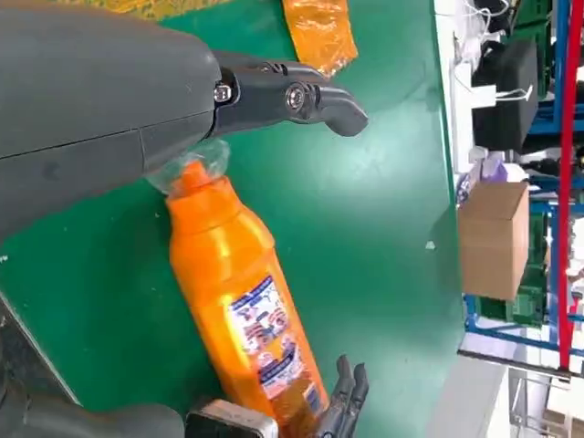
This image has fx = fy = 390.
**Question:** So which is further, the spot at pixel x=505, y=245 or the spot at pixel x=150, y=206?
(a) the spot at pixel x=505, y=245
(b) the spot at pixel x=150, y=206
**Answer:** a

**Question:** Is the spot at pixel x=134, y=242 at less than 20 cm from the camera?
(a) No
(b) Yes
**Answer:** a

**Question:** What's the depth to the spot at pixel x=173, y=292?
(a) 33.3 cm
(b) 22.1 cm
**Answer:** a

**Question:** How much distance separates the camera from the spot at pixel x=214, y=290?
(a) 7.2 cm
(b) 29.5 cm
(c) 14.6 cm
(d) 59.7 cm
**Answer:** b

**Question:** how far is the spot at pixel x=505, y=245 from the spot at pixel x=33, y=255 in real life
(a) 95.4 cm
(b) 153.0 cm
**Answer:** a

**Question:** Depth to the spot at pixel x=30, y=318, please.
(a) 24.3 cm
(b) 38.6 cm
(c) 15.3 cm
**Answer:** a

